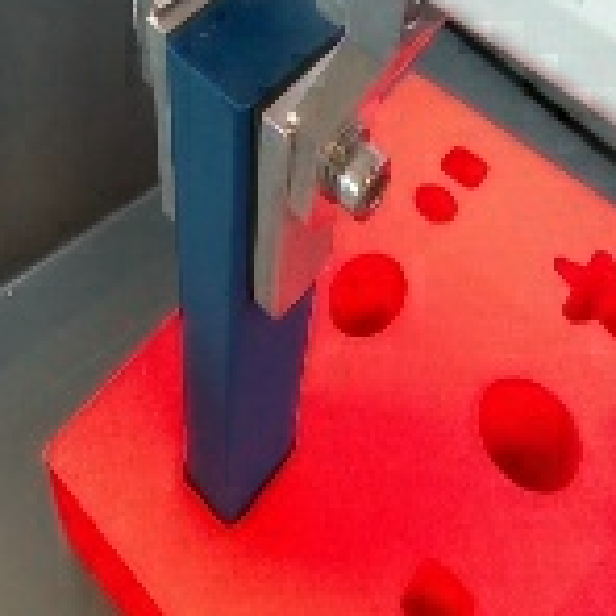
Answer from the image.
How far away from the viewer does the point at (264, 185) sit (centimeters)? 12.2cm
is the point at (526, 193) more distant from the lens than the point at (426, 543)
Return a boolean. True
Who's closer to the camera, the point at (405, 139) or the point at (214, 518)? The point at (214, 518)
How distant is the point at (405, 139) from the point at (426, 543) (centimeters)? 15.2cm
i need the depth for the point at (151, 480)
(in centimeters) 20.9cm
Compute the depth of the point at (305, 497) in camera coordinates. (in centimeters) 21.4cm
